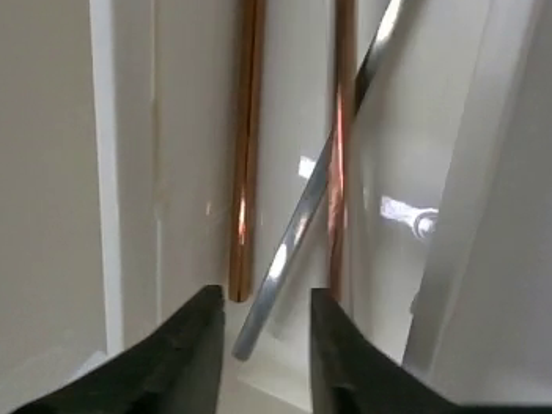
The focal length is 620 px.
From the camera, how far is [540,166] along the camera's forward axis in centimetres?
17.0

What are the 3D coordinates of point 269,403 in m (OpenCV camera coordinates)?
(-0.002, 0.079, 0.245)

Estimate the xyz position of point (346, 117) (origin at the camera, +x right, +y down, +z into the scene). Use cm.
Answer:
(2.1, -2.7, 18.5)

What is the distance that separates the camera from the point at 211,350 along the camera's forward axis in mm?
125

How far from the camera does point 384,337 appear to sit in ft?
0.698

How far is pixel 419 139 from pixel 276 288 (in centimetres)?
8.0

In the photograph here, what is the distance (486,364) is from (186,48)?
5.44 inches

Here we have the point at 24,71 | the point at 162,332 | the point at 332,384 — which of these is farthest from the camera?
the point at 24,71

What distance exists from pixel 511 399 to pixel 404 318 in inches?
1.76

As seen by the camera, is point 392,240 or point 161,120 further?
point 392,240

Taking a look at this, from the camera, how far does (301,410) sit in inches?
9.54

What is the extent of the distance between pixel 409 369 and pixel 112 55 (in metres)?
0.105

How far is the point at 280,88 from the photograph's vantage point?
195 millimetres

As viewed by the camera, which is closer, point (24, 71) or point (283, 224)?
point (24, 71)

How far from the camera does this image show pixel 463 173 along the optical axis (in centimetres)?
12.2

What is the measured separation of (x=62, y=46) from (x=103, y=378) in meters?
0.113

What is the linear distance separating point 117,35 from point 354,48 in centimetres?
6.8

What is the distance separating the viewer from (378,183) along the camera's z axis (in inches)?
7.55

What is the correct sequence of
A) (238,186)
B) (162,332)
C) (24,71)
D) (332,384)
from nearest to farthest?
(332,384)
(162,332)
(24,71)
(238,186)

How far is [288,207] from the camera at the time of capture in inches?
8.33

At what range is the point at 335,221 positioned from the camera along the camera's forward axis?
199mm

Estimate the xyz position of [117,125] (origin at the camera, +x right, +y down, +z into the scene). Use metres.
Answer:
(-0.040, -0.021, 0.157)

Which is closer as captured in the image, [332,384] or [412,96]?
[332,384]
